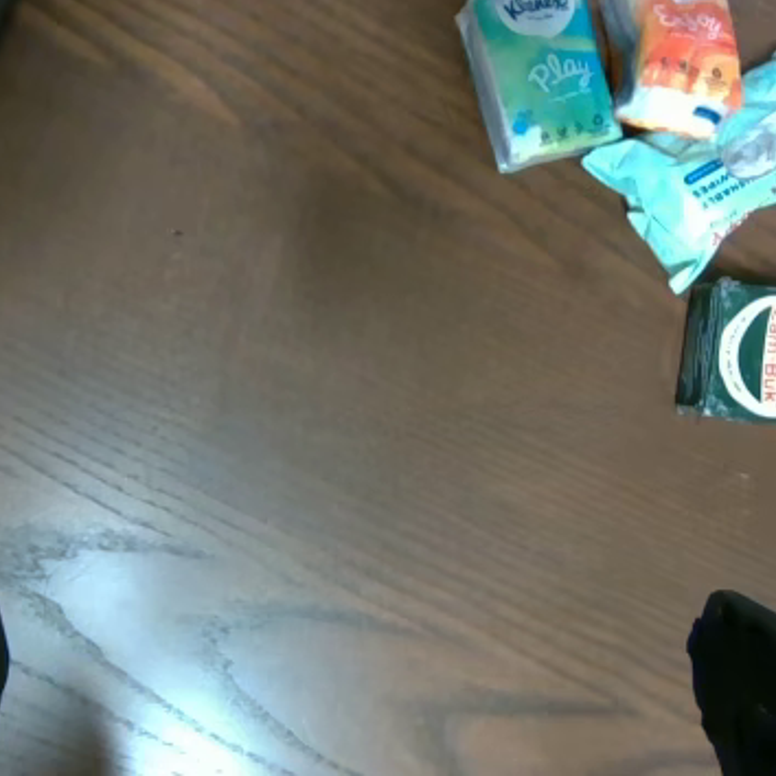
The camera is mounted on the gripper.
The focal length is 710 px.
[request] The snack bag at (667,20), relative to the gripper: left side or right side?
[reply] right
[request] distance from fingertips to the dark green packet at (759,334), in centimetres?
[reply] 30.1
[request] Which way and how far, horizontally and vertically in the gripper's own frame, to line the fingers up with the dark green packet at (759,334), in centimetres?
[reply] 19.0 right and 5.0 down
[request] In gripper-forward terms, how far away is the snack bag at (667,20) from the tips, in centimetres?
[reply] 25.6
